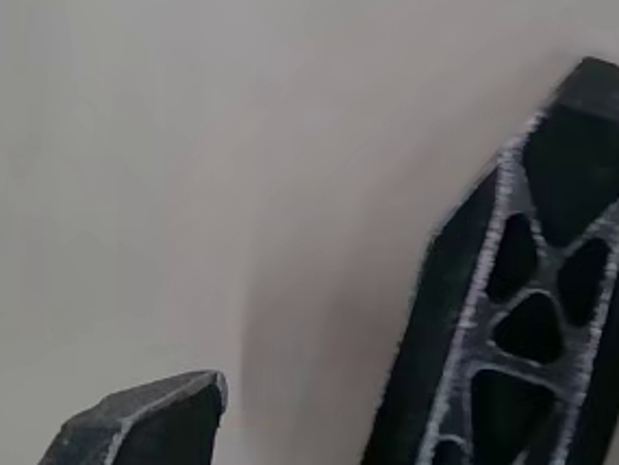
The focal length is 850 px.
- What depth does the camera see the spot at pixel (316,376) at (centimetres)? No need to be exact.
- About 12 centimetres.
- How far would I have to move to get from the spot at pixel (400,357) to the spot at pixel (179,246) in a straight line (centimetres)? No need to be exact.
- 4 centimetres or so.
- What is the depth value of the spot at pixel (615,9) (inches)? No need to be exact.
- I'd estimate 4 inches.
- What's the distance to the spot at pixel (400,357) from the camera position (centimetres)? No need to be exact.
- Maybe 10 centimetres.
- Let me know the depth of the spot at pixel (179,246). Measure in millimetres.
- 123 millimetres or so.
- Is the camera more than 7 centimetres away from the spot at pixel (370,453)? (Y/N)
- Y.
